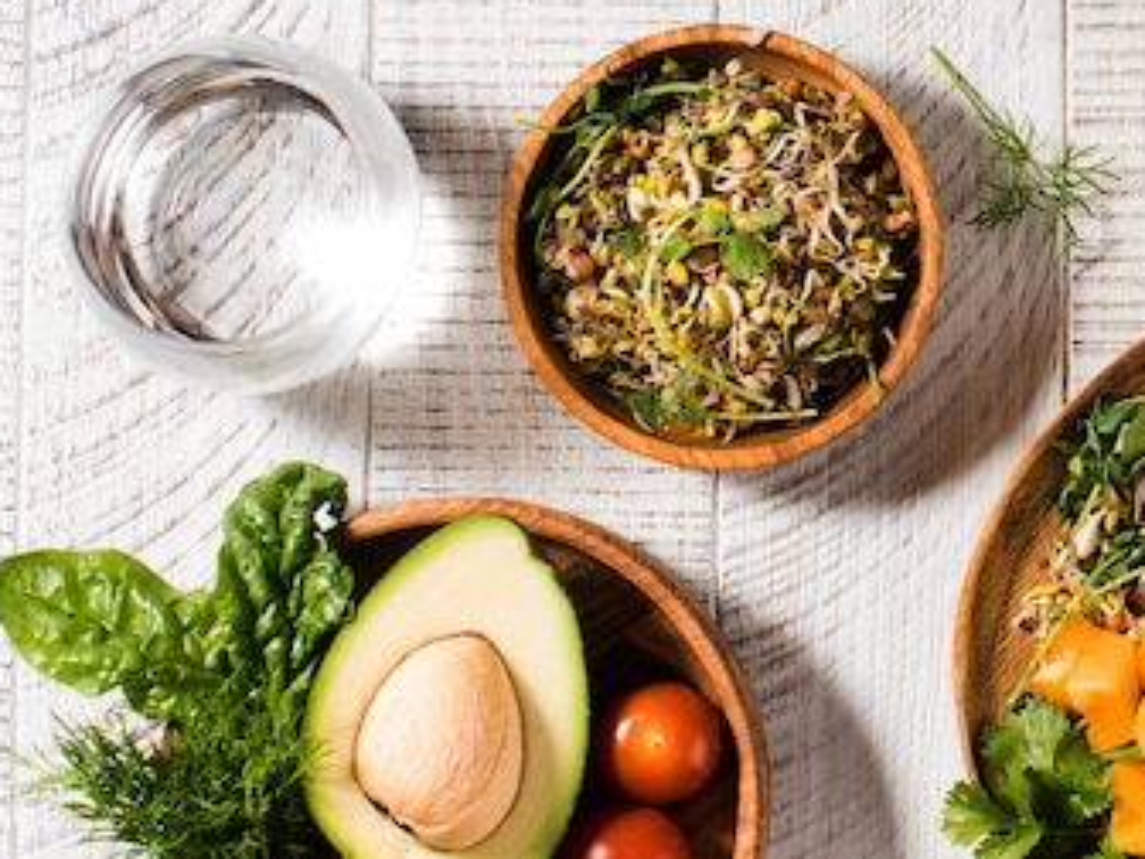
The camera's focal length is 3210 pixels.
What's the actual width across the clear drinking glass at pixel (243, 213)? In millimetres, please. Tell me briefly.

About 88 mm, judging by the image.

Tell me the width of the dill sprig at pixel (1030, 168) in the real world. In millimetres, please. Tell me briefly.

roughly 32 mm

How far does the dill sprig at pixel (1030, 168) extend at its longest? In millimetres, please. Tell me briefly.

It's about 57 mm long.

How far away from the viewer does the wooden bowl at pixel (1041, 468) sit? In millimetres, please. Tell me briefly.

I'd estimate 777 mm.

